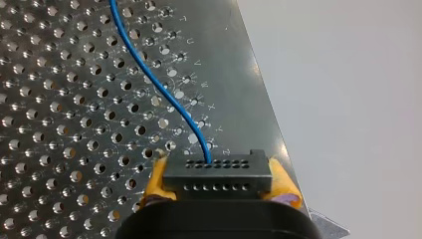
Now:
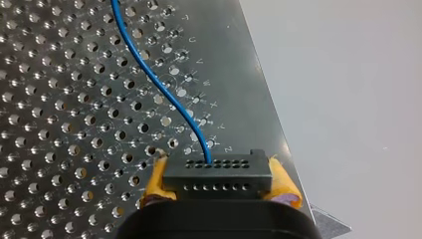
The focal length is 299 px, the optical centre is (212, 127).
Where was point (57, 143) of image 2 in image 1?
[52, 146]
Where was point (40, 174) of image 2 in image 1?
[34, 177]
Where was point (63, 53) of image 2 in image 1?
[58, 54]
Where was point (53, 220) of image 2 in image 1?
[47, 224]
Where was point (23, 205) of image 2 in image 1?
[16, 209]
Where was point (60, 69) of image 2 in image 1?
[55, 70]
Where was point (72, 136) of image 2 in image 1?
[67, 139]
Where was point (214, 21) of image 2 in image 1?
[212, 22]
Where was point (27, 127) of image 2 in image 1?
[21, 130]
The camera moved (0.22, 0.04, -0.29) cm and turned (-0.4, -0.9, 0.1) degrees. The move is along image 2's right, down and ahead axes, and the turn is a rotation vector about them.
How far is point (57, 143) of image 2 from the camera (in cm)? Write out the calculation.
Same point in image 1: (52, 146)
Lens distortion: small
Without the rotation = (52, 146) rotated by (0.4, 0.9, -0.1) degrees = (58, 144)
Shift in x = 58 - 57 = 1 px, too small to triangulate
Estimated depth ≈ 25.3 cm
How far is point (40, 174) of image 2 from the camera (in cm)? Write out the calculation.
Same point in image 1: (34, 177)
Lens distortion: small
Without the rotation = (34, 177) rotated by (0.4, 0.9, -0.1) degrees = (41, 175)
Shift in x = 41 - 40 = 1 px, too small to triangulate
Estimated depth ≈ 25.0 cm
